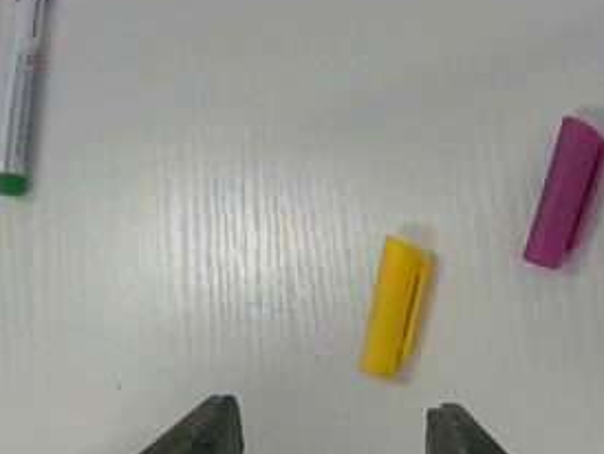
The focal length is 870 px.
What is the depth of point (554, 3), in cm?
25.6
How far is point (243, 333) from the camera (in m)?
0.287
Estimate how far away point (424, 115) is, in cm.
26.9
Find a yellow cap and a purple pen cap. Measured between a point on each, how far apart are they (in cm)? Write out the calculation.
Yellow cap: at (402, 280), depth ≈ 25.9 cm
Purple pen cap: at (578, 159), depth ≈ 24.1 cm
Offset in the image plane ≈ 5.9 cm
Depth offset = 25.9 − 24.1 = 1.8 cm
Total distance = √(offset in the image plane² + depth offset²) = √(5.9² + 1.8²) = 6.2 cm
